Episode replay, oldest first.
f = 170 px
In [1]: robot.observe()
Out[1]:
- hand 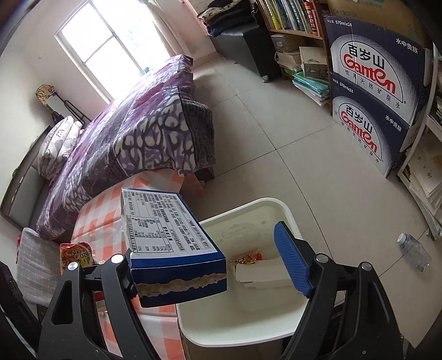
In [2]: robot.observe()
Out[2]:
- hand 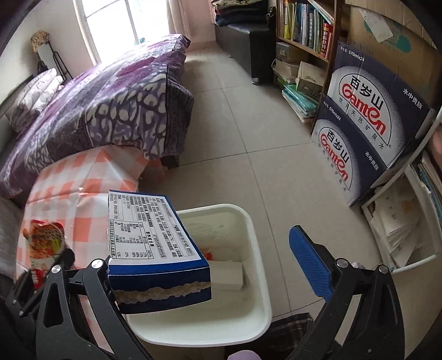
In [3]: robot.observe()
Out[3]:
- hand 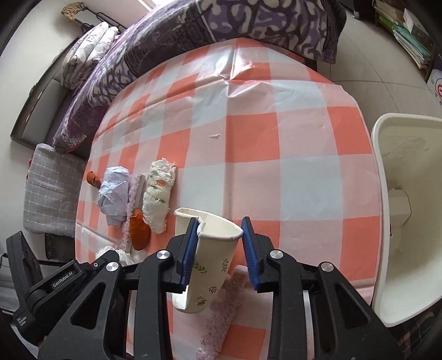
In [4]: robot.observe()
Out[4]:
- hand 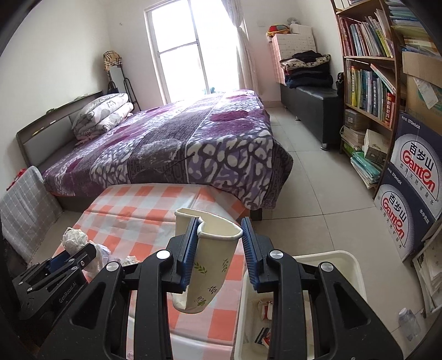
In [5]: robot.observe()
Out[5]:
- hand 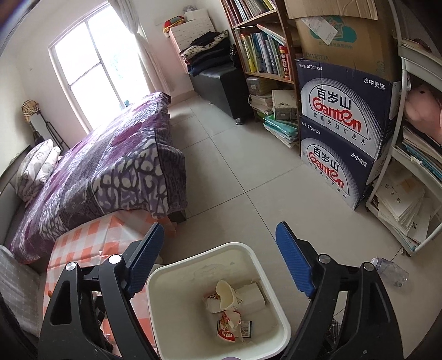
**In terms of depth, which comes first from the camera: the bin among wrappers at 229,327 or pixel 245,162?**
The bin among wrappers at 229,327

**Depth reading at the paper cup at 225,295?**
Approximately 14.0 in

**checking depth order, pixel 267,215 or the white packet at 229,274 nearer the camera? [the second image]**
The white packet at 229,274

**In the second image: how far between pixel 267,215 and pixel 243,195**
Approximately 4.3 in

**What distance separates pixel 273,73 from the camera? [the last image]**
Approximately 28.2 in

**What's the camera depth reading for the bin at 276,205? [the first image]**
Approximately 10.4 in

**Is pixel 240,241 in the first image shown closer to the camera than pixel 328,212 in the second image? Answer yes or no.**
Yes

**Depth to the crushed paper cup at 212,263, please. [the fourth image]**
Approximately 4.0 in

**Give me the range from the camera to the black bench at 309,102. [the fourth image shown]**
Approximately 41.8 in

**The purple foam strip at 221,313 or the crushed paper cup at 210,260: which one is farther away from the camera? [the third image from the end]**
The purple foam strip

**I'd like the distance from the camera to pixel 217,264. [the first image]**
Approximately 3.5 in

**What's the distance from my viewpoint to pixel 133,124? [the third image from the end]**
Approximately 11.1 in

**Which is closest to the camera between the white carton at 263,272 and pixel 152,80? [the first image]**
The white carton at 263,272

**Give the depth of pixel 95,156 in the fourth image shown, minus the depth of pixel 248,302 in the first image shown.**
14.5 in

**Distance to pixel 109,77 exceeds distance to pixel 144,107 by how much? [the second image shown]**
Approximately 5.9 in

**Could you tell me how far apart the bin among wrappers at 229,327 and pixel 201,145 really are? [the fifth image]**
Approximately 40.1 in

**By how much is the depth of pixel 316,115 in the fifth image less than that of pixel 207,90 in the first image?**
29.8 in

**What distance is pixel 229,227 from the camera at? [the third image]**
Approximately 4.4 in

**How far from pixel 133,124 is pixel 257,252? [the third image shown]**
Approximately 12.2 in

